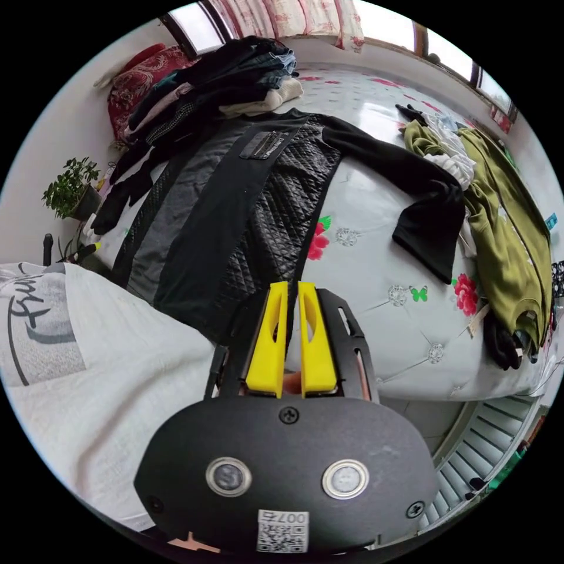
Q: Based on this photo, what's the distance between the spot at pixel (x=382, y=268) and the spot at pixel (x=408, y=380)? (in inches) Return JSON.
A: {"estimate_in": 9.1}
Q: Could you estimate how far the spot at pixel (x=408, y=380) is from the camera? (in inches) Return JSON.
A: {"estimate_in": 9.2}
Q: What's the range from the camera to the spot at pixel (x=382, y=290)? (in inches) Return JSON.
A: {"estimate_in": 10.7}
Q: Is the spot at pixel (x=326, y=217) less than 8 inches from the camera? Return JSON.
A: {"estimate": false}
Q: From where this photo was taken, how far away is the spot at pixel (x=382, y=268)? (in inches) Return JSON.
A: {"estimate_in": 11.0}
